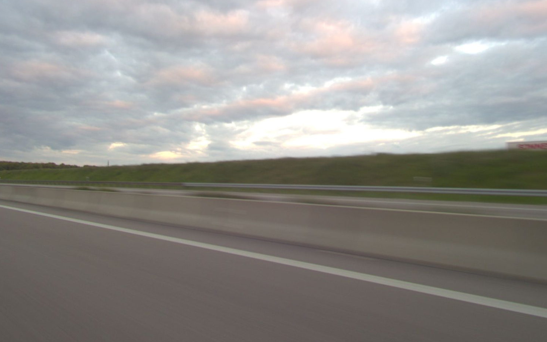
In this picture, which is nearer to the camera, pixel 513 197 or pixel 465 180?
pixel 513 197

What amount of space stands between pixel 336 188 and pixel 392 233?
25.7 metres

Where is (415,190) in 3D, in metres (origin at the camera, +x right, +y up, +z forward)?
(9.07, -1.20, 23.79)

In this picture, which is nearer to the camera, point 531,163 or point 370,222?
point 370,222

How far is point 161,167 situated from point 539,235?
182 ft

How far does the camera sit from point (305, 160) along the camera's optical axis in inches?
1560

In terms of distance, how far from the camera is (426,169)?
29278 millimetres

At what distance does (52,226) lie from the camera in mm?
11175

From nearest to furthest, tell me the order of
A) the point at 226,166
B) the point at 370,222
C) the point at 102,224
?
the point at 370,222 → the point at 102,224 → the point at 226,166

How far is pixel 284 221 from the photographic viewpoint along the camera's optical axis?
7819 mm

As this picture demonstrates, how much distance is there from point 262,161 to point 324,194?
13676 millimetres

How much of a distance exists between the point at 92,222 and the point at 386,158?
27.4 m

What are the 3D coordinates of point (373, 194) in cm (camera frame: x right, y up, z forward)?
(778, -177, 2892)

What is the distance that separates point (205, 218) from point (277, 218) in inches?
95.8

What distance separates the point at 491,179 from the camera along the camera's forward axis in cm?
2533

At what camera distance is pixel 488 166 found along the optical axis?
26.4m

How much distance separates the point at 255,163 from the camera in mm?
43220

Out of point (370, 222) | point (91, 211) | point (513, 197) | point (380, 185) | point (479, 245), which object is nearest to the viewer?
point (479, 245)

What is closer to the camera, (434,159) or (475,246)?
(475,246)

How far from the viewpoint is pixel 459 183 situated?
2637 centimetres

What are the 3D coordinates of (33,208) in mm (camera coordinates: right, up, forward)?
(-11153, -1698, 17089)

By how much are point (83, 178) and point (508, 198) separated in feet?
224

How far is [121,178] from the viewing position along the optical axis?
197ft
